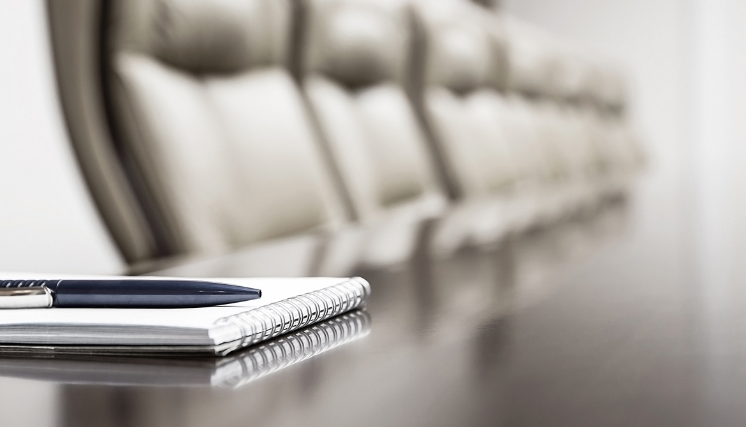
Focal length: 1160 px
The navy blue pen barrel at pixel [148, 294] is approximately 1.0 centimetres in width.
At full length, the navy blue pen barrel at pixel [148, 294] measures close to 7.2 centimetres.
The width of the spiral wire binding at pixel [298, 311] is 1.1 centimetres.
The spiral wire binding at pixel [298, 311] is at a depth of 40.0 centimetres.
